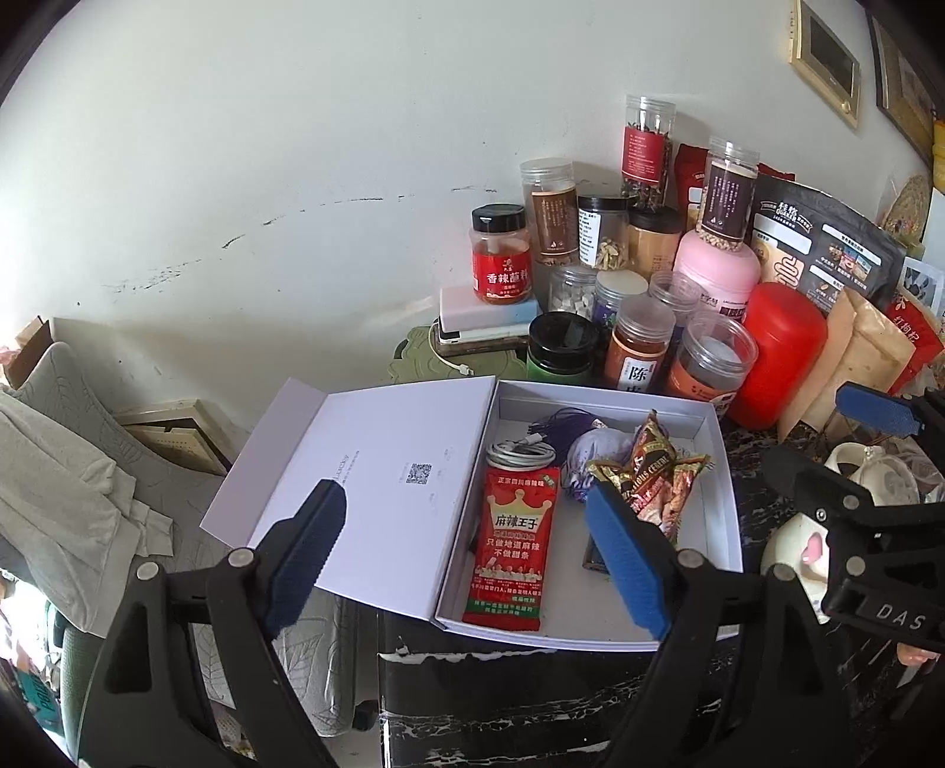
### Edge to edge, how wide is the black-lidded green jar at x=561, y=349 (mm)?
~72 millimeters.

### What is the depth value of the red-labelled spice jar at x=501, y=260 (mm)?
~387 millimeters.

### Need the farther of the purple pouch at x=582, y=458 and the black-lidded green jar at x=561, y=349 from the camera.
The black-lidded green jar.

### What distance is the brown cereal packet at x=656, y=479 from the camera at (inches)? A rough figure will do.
~9 inches.

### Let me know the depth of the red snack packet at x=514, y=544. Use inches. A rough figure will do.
~10 inches.

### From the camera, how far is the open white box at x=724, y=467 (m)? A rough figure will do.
~0.26 meters.

